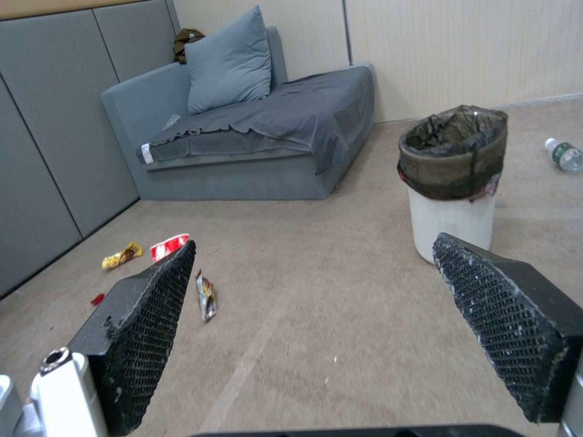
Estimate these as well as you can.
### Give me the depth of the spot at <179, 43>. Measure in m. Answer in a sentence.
The camera is 2.29 m from the spot at <179, 43>.

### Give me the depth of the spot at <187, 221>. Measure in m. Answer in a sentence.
The camera is 1.59 m from the spot at <187, 221>.

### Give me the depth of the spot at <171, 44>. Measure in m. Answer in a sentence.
The camera is 2.30 m from the spot at <171, 44>.

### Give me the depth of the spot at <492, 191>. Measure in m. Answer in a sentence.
The camera is 0.74 m from the spot at <492, 191>.

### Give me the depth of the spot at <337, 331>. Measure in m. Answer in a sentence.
The camera is 0.79 m from the spot at <337, 331>.

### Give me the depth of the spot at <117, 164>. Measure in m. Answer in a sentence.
The camera is 1.92 m from the spot at <117, 164>.

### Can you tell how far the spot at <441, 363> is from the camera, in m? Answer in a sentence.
That's 0.64 m.

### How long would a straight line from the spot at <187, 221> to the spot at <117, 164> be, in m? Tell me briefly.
About 0.72 m.

